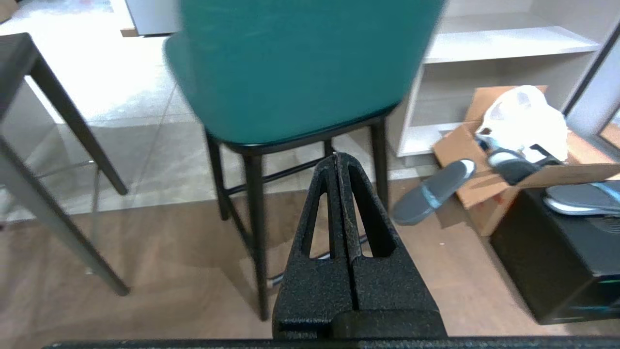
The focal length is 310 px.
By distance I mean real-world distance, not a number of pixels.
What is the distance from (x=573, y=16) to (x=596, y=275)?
0.827m

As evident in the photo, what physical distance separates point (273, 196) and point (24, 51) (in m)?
0.750

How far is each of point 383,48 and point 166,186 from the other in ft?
3.321

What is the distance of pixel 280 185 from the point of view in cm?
116.3

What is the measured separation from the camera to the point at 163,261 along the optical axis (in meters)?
0.945

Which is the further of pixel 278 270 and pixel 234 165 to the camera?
pixel 234 165

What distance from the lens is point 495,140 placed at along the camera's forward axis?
0.939m

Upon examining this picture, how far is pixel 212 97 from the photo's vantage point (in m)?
0.392

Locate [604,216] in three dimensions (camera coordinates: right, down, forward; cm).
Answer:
(68.0, 9.5, 72.2)

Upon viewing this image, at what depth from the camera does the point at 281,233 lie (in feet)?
3.315

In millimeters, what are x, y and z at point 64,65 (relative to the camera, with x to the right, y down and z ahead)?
(-1533, -684, 1946)

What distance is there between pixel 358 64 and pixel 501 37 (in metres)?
0.832

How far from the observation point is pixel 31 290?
88.9 cm

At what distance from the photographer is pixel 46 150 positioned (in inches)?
52.65

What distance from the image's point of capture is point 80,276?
3.000 ft

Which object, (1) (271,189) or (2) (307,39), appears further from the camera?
(1) (271,189)

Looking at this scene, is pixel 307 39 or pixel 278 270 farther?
pixel 278 270
